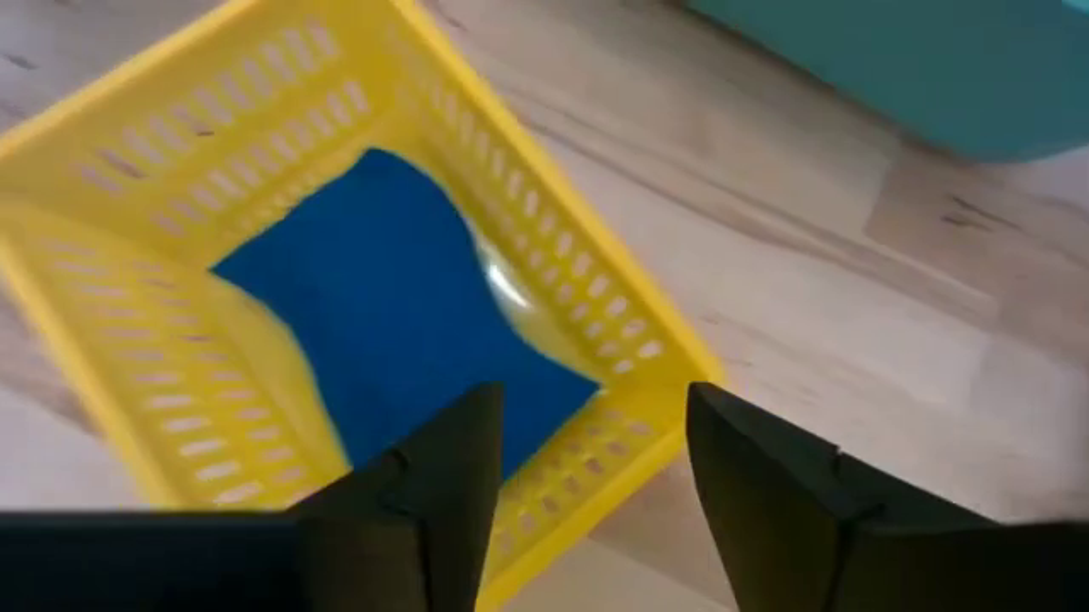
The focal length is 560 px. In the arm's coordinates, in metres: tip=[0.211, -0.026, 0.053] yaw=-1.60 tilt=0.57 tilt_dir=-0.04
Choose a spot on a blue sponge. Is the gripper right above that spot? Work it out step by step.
Blue sponge: at (383, 323)
Going straight down, the gripper lands at: (577, 410)
Offset right in the picture ≈ -0.060 m
Offset up in the picture ≈ 0.026 m
Picture right, in the arm's axes = (cos(yaw), sin(yaw)) = (cos(-1.60), sin(-1.60)) = (-0.029, -1.000)
Picture up, in the arm's axes = (-sin(yaw), cos(yaw)) = (1.000, -0.029)
Move = offset right * picture right + offset up * picture up = -0.060 * (-0.029, -1.000) + 0.026 * (1.000, -0.029) = (0.028, 0.059) m
Target = tip + move = (0.211, -0.026) + (0.028, 0.059) = (0.239, 0.033) m
Length of the move = sqrt(0.028^2 + 0.059^2) = 0.065 m
Lined up (within 0.02 m)? 0.065 >= 0.02, so no
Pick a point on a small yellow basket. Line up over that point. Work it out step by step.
Small yellow basket: at (579, 332)
Going straight down, the gripper lands at: (577, 410)
Offset right in the picture ≈ 0.000 m
Offset up in the picture ≈ 0.024 m
Picture right, in the arm's axes = (cos(yaw), sin(yaw)) = (cos(-1.60), sin(-1.60)) = (-0.029, -1.000)
Picture up, in the arm's axes = (-sin(yaw), cos(yaw)) = (1.000, -0.029)
Move = offset right * picture right + offset up * picture up = 0.000 * (-0.029, -1.000) + 0.024 * (1.000, -0.029) = (0.024, -0.001) m
Target = tip + move = (0.211, -0.026) + (0.024, -0.001) = (0.235, -0.027) m
Length of the move = sqrt(0.024^2 + (-0.001)^2) = 0.024 m
Lined up already (within 0.02 m)? 0.024 >= 0.02, so no
